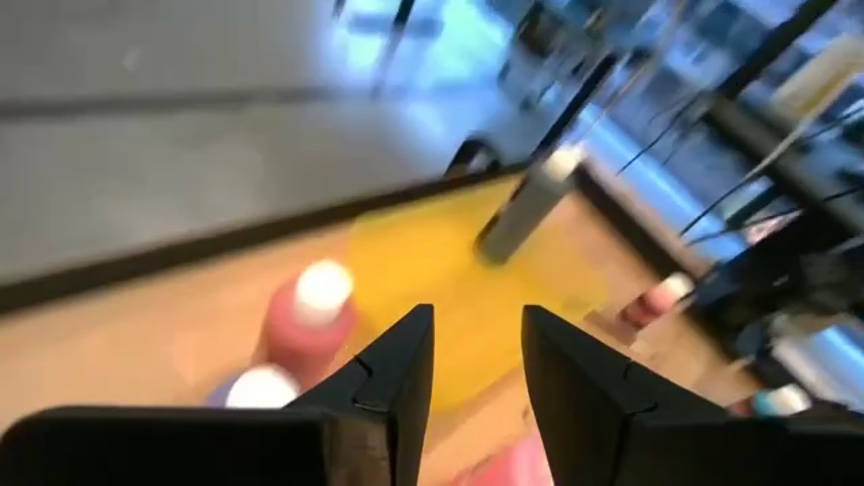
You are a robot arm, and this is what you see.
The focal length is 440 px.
[request] Looking at the picture, what's the actual width of the white cap at (x=326, y=282)? Report lengths in inches. Tell me briefly.
[reply] Somewhere near 1.0 inches.
[request] Work out how far the red-pink bottle at (x=311, y=319) is from the camera's viewpoint. Report lengths in inches. Tell me briefly.
[reply] The camera is 9.3 inches from the red-pink bottle at (x=311, y=319).
